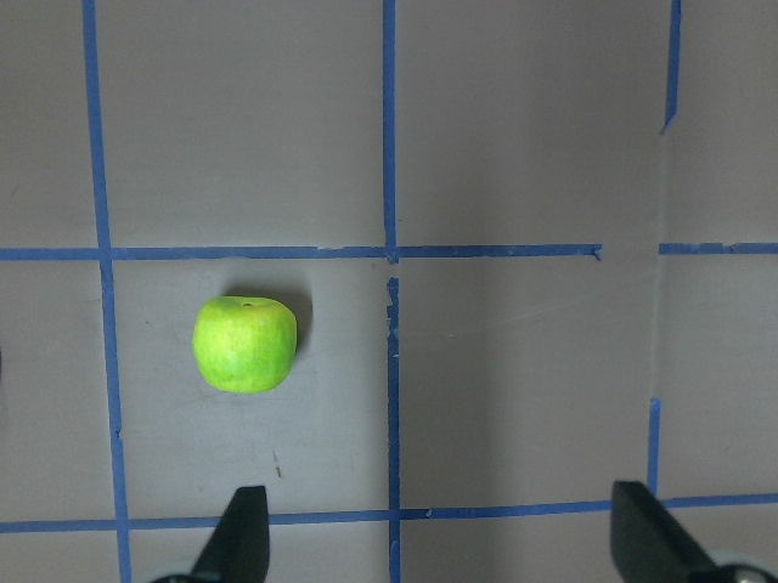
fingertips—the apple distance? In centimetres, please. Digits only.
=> 28.0
